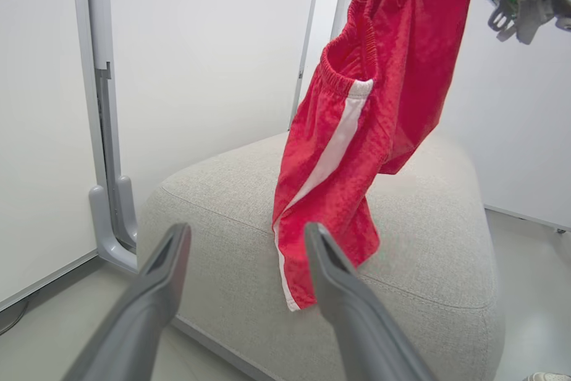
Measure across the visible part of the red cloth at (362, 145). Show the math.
True size ~ 13.5 cm
Endpoints: (295, 116), (404, 164)
Size in pixels = sqrt((404 - 295)**2 + (164 - 116)**2) = 119 px
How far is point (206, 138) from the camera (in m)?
1.010
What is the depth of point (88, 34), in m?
0.568
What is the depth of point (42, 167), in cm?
57.0
